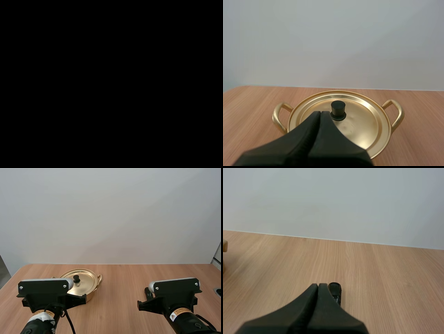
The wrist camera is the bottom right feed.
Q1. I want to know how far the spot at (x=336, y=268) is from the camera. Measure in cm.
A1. About 32.8 cm.

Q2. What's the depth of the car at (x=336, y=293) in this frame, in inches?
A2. About 9.6 in.

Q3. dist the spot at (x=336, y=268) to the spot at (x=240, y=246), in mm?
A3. Roughly 284 mm in a straight line.

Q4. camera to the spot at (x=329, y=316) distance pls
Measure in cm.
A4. Close to 6.1 cm.

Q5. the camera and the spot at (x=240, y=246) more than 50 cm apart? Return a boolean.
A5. false

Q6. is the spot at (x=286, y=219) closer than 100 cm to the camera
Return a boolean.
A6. true

